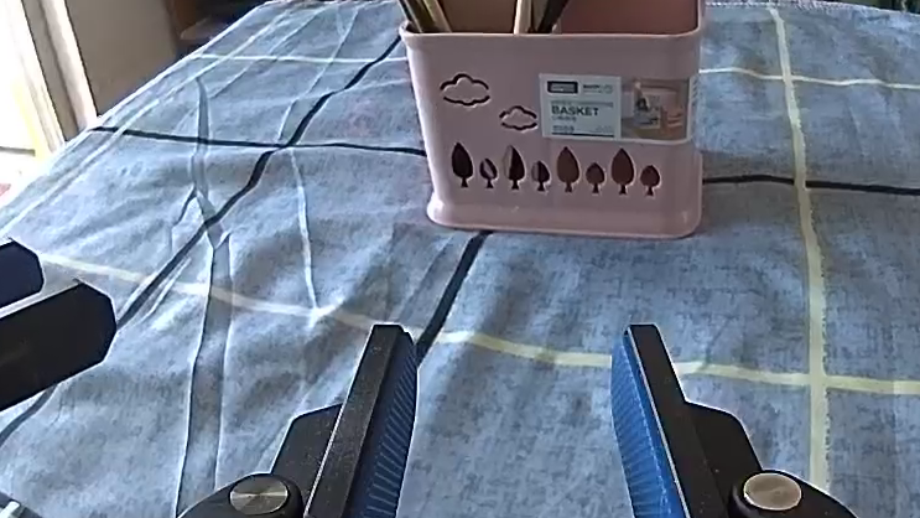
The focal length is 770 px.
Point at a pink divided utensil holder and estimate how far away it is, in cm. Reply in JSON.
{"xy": [571, 128], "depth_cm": 36.9}
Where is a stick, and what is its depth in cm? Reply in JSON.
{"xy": [523, 27], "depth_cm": 35.0}
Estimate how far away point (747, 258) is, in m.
0.352
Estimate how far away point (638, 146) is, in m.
0.366
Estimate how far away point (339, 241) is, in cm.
39.8
